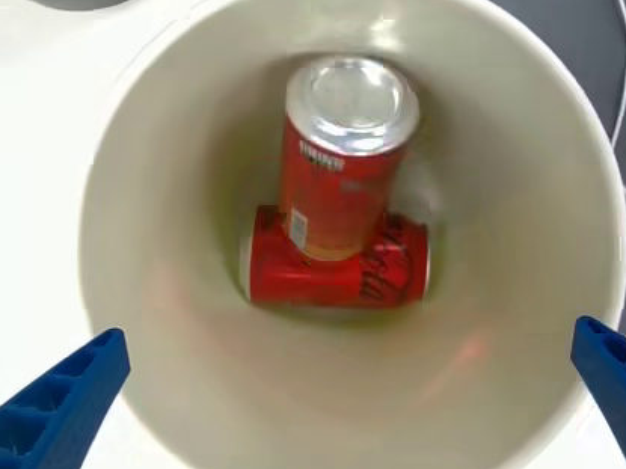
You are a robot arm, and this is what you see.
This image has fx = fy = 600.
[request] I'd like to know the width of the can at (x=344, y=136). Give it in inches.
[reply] 2.4 inches
